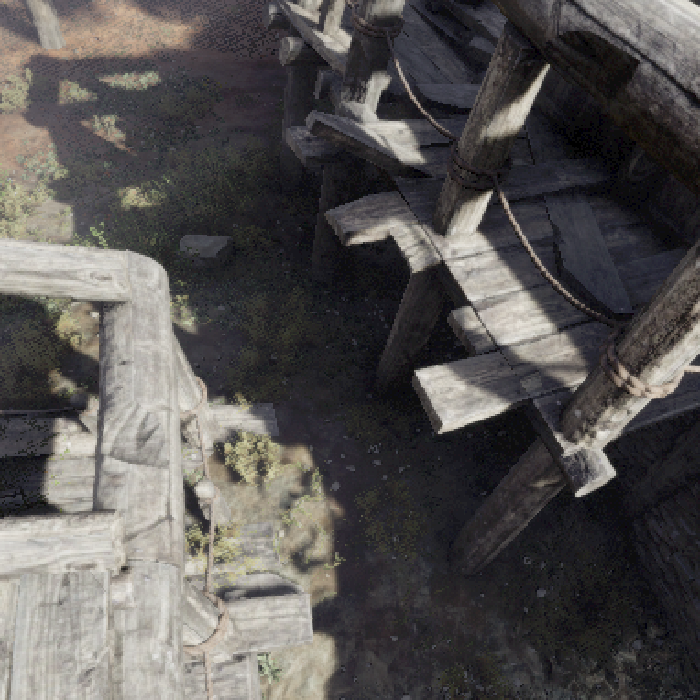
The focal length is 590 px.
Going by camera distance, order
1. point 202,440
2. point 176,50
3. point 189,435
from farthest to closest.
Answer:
1. point 176,50
2. point 189,435
3. point 202,440

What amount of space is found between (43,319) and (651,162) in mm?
7614

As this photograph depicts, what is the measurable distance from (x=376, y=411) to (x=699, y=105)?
15.6 ft

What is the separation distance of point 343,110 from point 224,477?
14.1 ft

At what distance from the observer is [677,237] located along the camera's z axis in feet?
18.6

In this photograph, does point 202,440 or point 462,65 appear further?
point 462,65

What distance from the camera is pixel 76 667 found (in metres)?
2.73

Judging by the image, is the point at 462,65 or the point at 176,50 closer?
the point at 462,65

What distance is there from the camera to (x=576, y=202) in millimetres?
6065

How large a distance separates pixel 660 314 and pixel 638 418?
138cm

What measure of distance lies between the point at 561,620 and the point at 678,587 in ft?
4.38

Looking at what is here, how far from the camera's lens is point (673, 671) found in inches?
250

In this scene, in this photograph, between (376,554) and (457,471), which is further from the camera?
(457,471)

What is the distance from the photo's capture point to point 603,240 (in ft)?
18.4

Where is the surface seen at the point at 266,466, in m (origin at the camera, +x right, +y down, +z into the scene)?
(-0.94, 1.36, 6.59)

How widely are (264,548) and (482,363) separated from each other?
3175 mm

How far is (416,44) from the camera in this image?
8390 mm

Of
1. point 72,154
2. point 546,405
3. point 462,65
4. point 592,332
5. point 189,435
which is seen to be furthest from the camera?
point 72,154

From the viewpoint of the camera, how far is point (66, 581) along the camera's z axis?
10.0 ft

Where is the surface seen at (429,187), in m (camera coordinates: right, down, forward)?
(0.79, -1.52, 5.96)

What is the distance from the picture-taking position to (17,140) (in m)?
11.3

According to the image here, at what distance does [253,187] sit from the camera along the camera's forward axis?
10614mm

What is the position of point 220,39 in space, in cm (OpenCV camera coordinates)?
(-286, -684, 1458)
